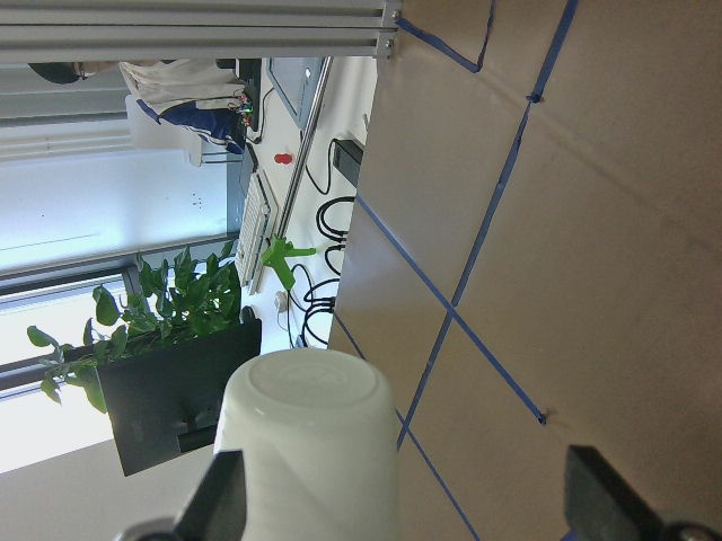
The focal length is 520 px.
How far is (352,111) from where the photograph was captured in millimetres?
847

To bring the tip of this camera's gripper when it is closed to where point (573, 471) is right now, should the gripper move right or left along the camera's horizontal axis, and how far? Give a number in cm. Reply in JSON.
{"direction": "right", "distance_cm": 4.4}

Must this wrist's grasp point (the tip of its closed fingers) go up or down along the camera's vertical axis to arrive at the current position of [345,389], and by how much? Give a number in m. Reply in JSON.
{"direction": "up", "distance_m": 0.019}

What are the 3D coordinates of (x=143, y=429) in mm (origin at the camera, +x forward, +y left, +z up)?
(1131, 474, -345)

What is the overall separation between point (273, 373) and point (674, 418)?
34.1 cm

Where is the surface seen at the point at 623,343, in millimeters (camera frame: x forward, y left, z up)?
(411, -204, -57)

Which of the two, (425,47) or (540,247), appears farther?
(425,47)

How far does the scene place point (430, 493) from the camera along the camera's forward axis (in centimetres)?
73.8

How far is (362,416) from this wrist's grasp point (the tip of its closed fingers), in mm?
17

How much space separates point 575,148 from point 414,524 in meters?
0.629

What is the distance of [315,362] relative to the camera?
0.187 m

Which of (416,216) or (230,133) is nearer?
(416,216)

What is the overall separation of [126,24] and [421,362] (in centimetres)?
49.3

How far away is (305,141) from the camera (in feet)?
2.880

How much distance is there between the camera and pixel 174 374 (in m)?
1.054

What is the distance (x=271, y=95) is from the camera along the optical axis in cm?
113.8

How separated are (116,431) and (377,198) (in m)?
0.792

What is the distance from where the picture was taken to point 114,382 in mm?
984

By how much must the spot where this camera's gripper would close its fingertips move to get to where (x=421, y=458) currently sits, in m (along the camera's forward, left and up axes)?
(0.580, -0.070, -0.207)

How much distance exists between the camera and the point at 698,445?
37.3 cm

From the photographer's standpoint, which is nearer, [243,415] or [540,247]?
[243,415]

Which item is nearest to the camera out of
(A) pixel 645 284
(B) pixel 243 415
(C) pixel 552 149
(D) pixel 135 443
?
(B) pixel 243 415

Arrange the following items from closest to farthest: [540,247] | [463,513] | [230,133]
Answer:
[540,247] → [463,513] → [230,133]

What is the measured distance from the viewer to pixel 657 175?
14.16 inches

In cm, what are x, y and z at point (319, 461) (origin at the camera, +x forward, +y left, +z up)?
(15.8, 1.3, -5.7)

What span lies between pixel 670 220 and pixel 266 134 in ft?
3.294

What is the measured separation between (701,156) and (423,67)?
304 millimetres
